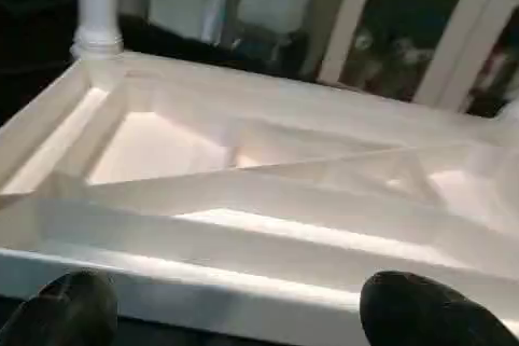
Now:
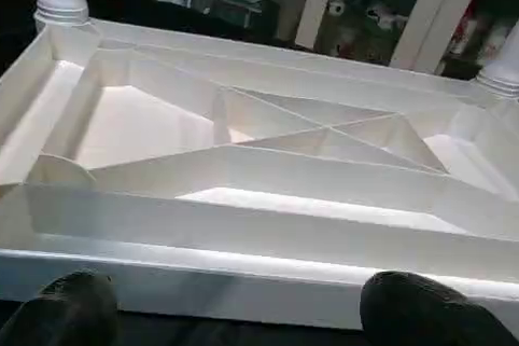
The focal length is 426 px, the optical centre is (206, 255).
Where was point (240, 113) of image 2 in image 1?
[252, 143]
